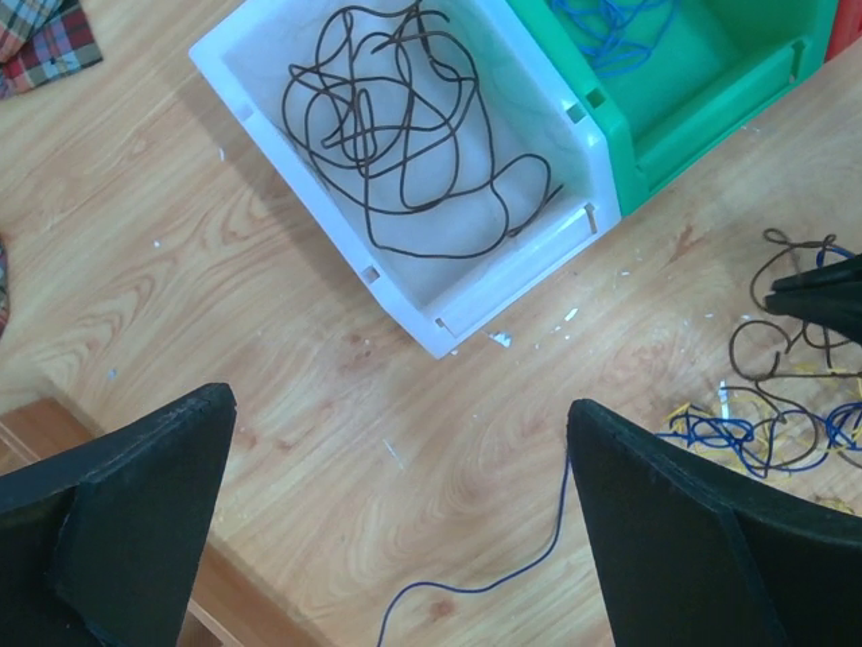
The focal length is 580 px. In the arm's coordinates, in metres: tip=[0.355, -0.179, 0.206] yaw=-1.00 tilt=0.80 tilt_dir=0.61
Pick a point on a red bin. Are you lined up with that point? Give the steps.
Red bin: at (845, 34)
Where the gripper would land, going straight down: (414, 336)
Offset right in the image: about 0.204 m
Offset up in the image: about 0.153 m
Image right, in the arm's axes = (cos(yaw), sin(yaw)) = (cos(-1.00), sin(-1.00)) = (0.540, -0.841)
Image up, in the arm's axes = (-sin(yaw), cos(yaw)) = (0.841, 0.540)
Move = offset right * image right + offset up * image up = 0.204 * (0.540, -0.841) + 0.153 * (0.841, 0.540) = (0.239, -0.089) m
Goal = tip + move = (0.355, -0.179) + (0.239, -0.089) = (0.594, -0.268) m
Distance to move = sqrt(0.239^2 + (-0.089)^2) = 0.255 m
Lined up (within 0.02 m)? 0.255 >= 0.02, so no
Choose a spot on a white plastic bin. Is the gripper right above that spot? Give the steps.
White plastic bin: at (443, 295)
Where the gripper would land, going straight down: (414, 336)
Offset right in the image: about 0.016 m
Offset up in the image: about 0.024 m
Image right, in the arm's axes = (cos(yaw), sin(yaw)) = (cos(-1.00), sin(-1.00)) = (0.540, -0.841)
Image up, in the arm's axes = (-sin(yaw), cos(yaw)) = (0.841, 0.540)
Move = offset right * image right + offset up * image up = 0.016 * (0.540, -0.841) + 0.024 * (0.841, 0.540) = (0.029, 0.000) m
Goal = tip + move = (0.355, -0.179) + (0.029, 0.000) = (0.384, -0.179) m
Distance to move = sqrt(0.029^2 + 0.000^2) = 0.029 m
Lined up (within 0.02 m)? 0.029 >= 0.02, so no
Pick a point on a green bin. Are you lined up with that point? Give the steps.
Green bin: at (741, 47)
Where the gripper would land, going straight down: (414, 336)
Offset right in the image: about 0.171 m
Offset up in the image: about 0.159 m
Image right, in the arm's axes = (cos(yaw), sin(yaw)) = (cos(-1.00), sin(-1.00)) = (0.540, -0.841)
Image up, in the arm's axes = (-sin(yaw), cos(yaw)) = (0.841, 0.540)
Move = offset right * image right + offset up * image up = 0.171 * (0.540, -0.841) + 0.159 * (0.841, 0.540) = (0.226, -0.058) m
Goal = tip + move = (0.355, -0.179) + (0.226, -0.058) = (0.581, -0.237) m
Distance to move = sqrt(0.226^2 + (-0.058)^2) = 0.233 m
Lined up (within 0.02 m)? 0.233 >= 0.02, so no
